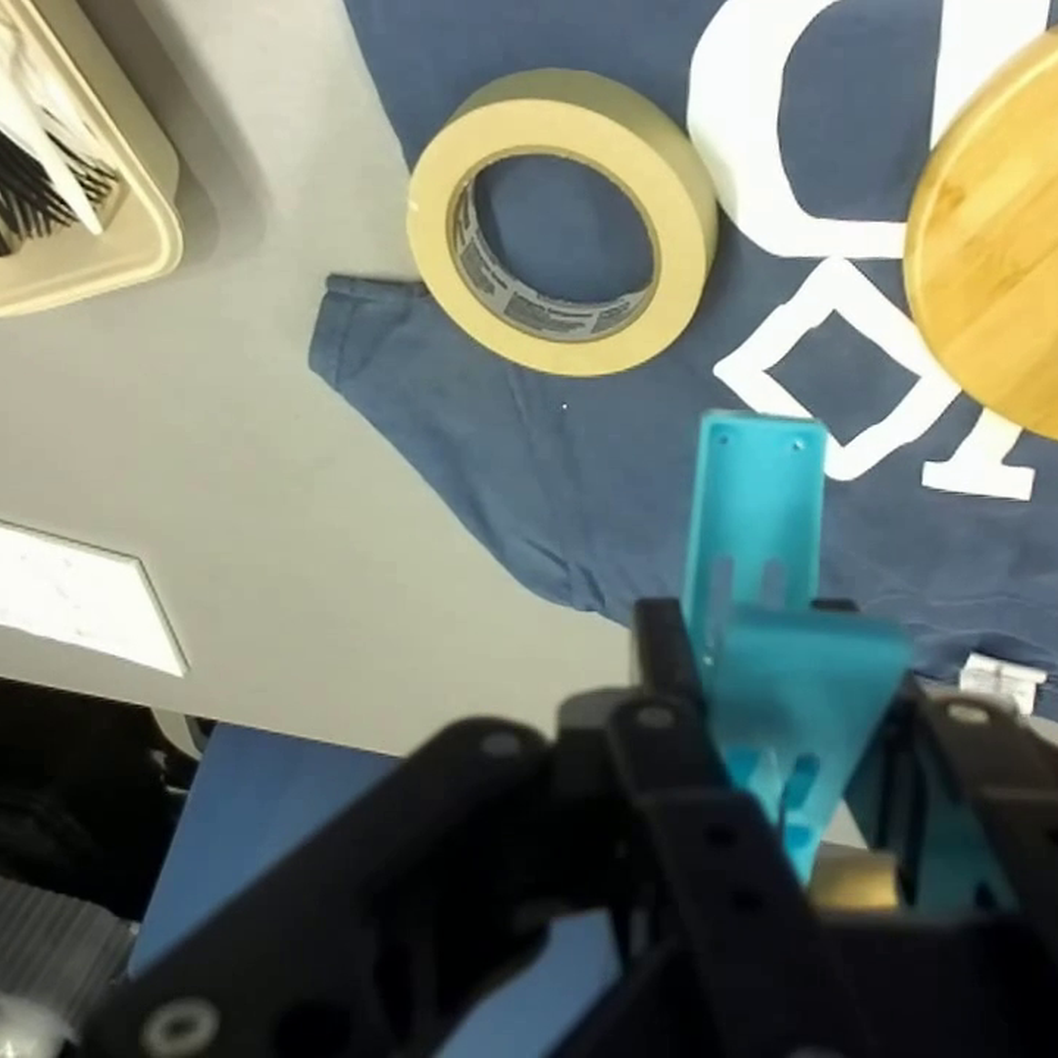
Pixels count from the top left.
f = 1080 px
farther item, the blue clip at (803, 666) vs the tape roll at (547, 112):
the tape roll
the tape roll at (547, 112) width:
11 cm
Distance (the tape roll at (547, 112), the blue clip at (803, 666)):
27 cm
